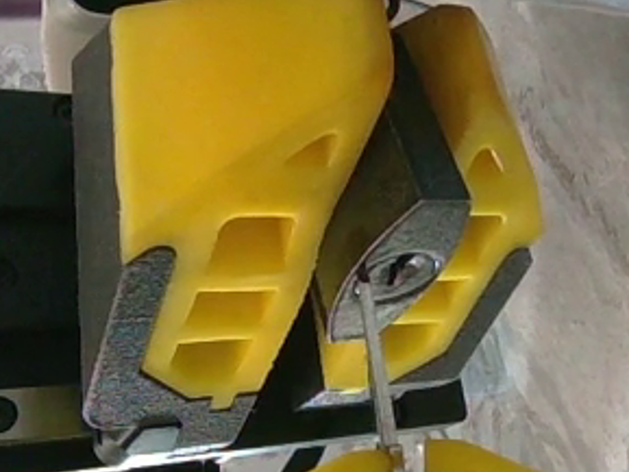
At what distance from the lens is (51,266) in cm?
15.4

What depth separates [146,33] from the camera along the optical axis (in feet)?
0.352

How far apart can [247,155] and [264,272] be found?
20 millimetres

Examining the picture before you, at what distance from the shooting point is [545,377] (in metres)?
0.343

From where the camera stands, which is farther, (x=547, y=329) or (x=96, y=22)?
(x=547, y=329)

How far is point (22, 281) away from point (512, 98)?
241 mm

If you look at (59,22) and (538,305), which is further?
(538,305)

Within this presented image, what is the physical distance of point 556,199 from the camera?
0.305 metres

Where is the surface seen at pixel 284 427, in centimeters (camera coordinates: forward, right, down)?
(15.3, -0.5, 3.3)

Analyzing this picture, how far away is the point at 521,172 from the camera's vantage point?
111mm

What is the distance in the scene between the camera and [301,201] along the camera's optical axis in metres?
0.103

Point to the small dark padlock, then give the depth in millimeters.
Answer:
(410, 216), 97 millimeters

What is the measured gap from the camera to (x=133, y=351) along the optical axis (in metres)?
0.116

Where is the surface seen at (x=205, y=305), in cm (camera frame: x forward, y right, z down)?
(11.6, -1.4, 0.9)

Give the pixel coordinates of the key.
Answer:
(386, 388)

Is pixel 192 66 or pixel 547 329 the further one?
pixel 547 329

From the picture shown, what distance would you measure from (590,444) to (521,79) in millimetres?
140

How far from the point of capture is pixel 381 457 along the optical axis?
0.088 meters
